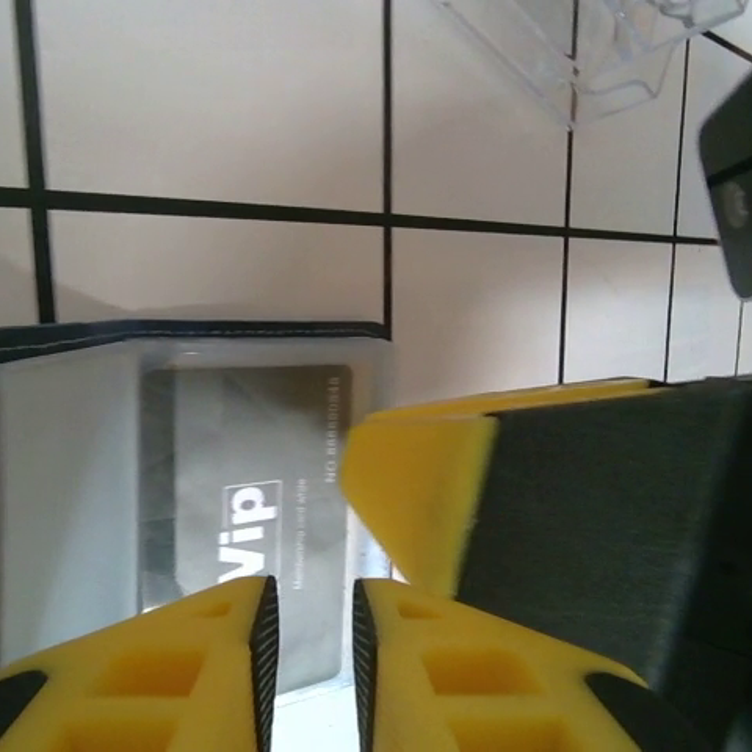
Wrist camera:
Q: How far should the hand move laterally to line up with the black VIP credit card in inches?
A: left 0.7
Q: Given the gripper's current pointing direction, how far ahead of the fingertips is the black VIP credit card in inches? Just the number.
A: 2.0
